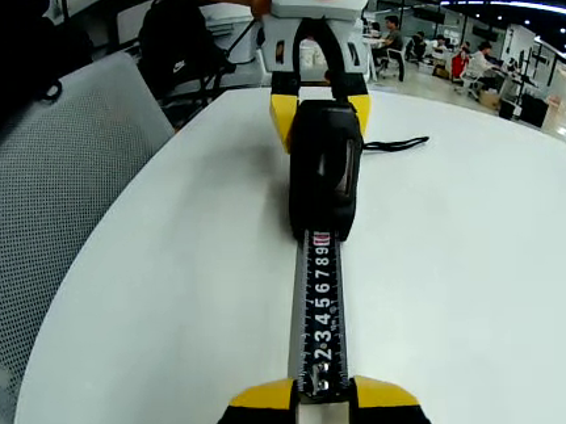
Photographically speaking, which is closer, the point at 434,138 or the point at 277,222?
the point at 277,222

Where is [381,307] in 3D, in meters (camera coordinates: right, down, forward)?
(0.057, 0.056, 0.149)

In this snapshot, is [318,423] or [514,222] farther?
[514,222]

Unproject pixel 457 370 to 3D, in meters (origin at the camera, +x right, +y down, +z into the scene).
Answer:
(0.093, 0.085, 0.110)

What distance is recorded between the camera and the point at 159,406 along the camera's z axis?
0.11 metres

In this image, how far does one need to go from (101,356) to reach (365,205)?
22.7 cm

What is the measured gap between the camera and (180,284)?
172 millimetres

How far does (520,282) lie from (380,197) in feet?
0.47

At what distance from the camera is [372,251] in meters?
0.18

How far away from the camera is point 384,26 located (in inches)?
162.68

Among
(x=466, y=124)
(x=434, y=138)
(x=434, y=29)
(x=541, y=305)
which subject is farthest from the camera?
(x=434, y=29)

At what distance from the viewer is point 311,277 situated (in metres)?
0.16

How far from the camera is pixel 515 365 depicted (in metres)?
0.10

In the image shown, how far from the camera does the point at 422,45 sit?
4153 millimetres

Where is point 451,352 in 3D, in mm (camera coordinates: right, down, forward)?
(93, 78, 120)

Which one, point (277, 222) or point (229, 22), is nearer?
point (277, 222)

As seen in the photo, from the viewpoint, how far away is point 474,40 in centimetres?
364.0

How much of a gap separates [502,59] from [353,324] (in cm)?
572.5

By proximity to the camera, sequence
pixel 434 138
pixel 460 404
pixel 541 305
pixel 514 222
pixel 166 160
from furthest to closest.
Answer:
pixel 434 138 > pixel 166 160 > pixel 514 222 > pixel 541 305 > pixel 460 404

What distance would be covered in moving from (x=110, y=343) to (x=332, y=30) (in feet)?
0.96

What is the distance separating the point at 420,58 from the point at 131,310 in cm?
581.8

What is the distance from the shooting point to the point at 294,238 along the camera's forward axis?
199 millimetres

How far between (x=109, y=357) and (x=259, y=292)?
108mm
